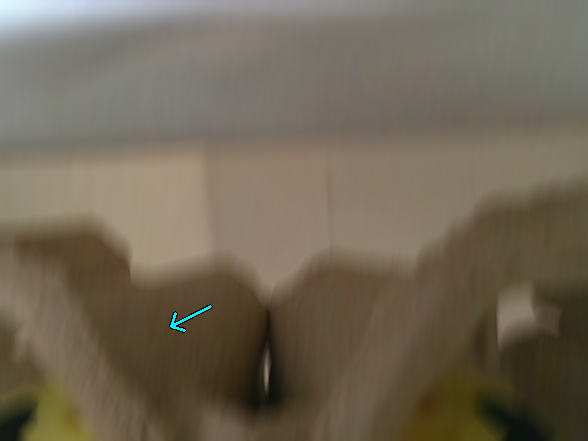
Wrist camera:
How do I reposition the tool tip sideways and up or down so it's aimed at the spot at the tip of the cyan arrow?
0.013 metres to the left and 0.018 metres up.
